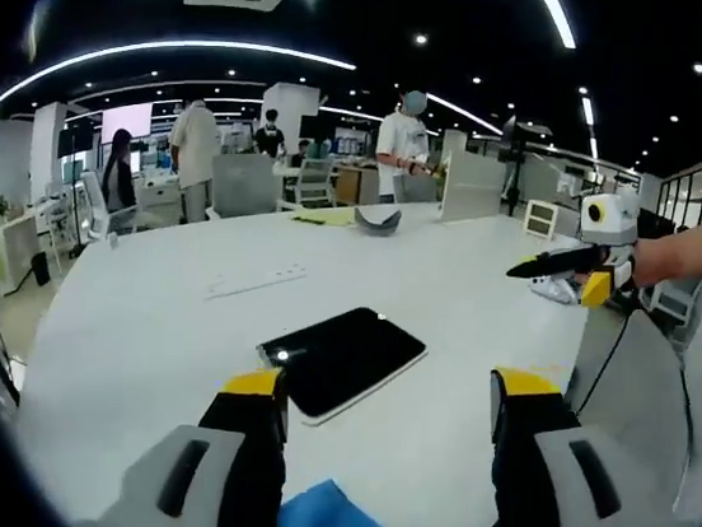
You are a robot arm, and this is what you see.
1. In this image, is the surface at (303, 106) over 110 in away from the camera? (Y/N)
Y
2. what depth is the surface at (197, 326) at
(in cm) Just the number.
41.4
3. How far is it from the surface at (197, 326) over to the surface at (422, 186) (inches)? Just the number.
66.6
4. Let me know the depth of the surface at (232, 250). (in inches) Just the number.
29.2
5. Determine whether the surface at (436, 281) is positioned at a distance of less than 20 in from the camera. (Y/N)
N
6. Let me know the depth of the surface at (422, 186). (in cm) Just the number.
177.2
